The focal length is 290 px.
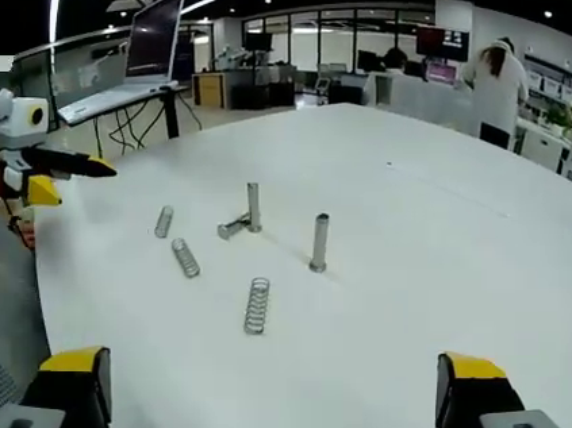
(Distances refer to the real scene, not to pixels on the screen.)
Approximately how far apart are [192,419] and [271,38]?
5.26 meters

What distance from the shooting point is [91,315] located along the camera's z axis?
0.678 feet

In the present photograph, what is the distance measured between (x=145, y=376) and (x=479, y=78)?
250.6 centimetres

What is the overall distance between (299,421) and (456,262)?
24.2 cm

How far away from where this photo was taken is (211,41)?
17.630 feet

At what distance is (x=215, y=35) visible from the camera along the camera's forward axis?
17.648 ft

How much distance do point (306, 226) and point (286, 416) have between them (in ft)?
0.73

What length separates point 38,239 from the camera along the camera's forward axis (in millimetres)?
303

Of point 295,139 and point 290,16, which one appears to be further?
point 290,16

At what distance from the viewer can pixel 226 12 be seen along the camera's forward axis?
5258 mm

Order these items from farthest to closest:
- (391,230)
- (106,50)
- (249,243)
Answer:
(106,50)
(391,230)
(249,243)

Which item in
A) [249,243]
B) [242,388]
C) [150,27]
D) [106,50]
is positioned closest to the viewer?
[242,388]

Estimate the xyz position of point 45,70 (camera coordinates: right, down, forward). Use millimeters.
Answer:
(-4879, -3122, 3796)

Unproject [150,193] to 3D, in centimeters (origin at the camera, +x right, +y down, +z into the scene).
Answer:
(-21.2, -3.4, 41.6)

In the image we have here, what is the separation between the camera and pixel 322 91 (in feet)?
16.78

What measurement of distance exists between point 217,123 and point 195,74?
6.161ft

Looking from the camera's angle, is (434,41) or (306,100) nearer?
(434,41)

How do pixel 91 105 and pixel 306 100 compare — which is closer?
pixel 91 105

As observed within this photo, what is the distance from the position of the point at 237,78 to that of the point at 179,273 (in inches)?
199.79

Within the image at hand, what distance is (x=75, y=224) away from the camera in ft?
1.10

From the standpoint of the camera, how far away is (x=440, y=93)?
108.4cm

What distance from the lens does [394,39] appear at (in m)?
4.81

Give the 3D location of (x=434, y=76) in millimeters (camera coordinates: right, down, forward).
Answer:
(1659, -1542, 2612)
